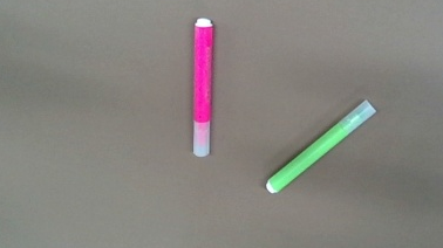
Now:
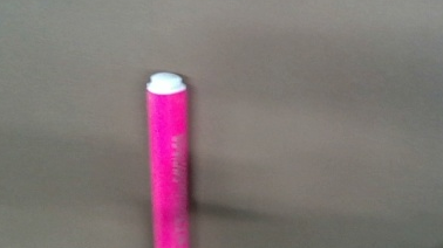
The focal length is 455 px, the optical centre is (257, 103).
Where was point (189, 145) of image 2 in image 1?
[212, 54]
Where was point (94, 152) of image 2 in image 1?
[166, 57]
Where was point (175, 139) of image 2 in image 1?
[207, 49]
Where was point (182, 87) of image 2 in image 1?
[211, 24]
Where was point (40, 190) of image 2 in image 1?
[138, 77]
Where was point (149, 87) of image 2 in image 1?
[195, 24]
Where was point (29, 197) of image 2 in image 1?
[133, 80]
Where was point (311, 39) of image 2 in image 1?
[269, 3]
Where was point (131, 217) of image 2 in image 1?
[183, 91]
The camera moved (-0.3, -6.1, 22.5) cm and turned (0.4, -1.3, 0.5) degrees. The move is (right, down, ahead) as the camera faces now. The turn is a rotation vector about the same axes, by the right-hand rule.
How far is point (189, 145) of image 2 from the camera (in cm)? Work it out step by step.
Match in image 1: (212, 54)
Lens distortion: small
With the camera's turn undone = (212, 54) rotated by (-0.4, 1.3, -0.5) degrees = (222, 58)
Parallax in y = 58 - 145 = -87 px
Pixels from centre = 58 - 103 = -45 px
Depth = (focal length · move down - pixels from centre · move ahead) / parallax = (455 · (-6.1) - (-45) · 22.5) / (-87) = (-2775.5 - (-1012.5)) / (-87) = -1763 / (-87) = 20.3 cm
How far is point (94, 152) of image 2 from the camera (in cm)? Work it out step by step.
Match in image 1: (166, 57)
Lens distortion: small
With the camera's turn undone = (166, 57) rotated by (-0.4, 1.3, -0.5) degrees = (176, 61)
Parallax in y = 61 - 152 = -91 px
Pixels from centre = 61 - 103 = -42 px
Depth = (focal length · move down - pixels from centre · move ahead) / parallax = (455 · (-6.1) - (-42) · 22.5) / (-91) = (-2775.5 - (-945)) / (-91) = -1830.5 / (-91) = 20.1 cm
